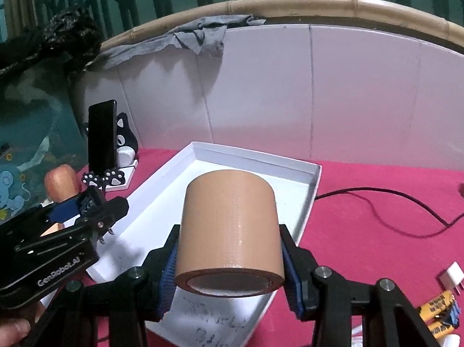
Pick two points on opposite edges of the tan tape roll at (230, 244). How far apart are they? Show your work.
Physical span ≈ 4.3 cm
Edge pixels: (180, 230), (280, 236)
Span in the image = sqrt((280 - 180)^2 + (236 - 230)^2) = 100 px
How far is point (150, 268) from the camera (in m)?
0.077
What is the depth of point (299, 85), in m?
0.336
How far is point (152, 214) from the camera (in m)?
0.344
